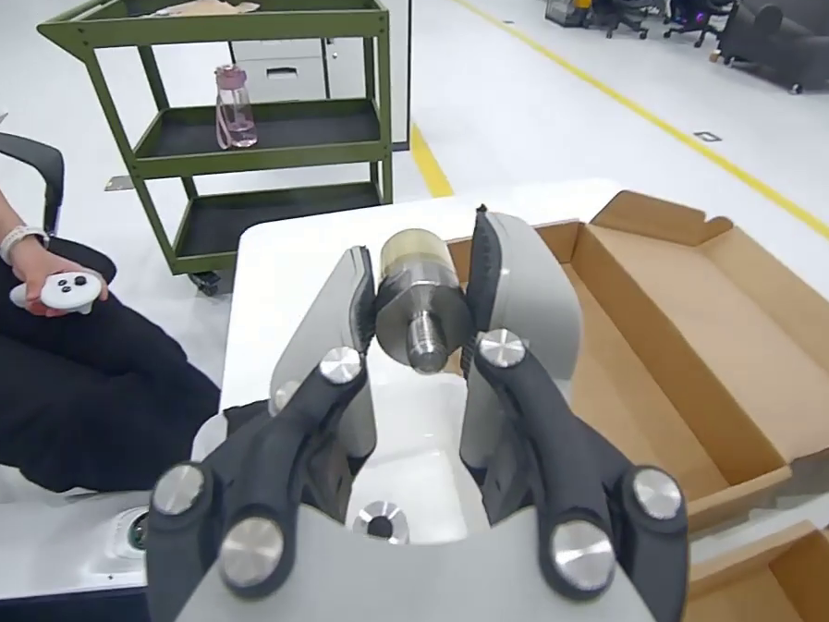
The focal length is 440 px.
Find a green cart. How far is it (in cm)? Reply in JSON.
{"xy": [298, 133], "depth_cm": 126.5}
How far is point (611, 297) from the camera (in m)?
0.49
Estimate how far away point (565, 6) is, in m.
3.76
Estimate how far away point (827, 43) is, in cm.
237.5
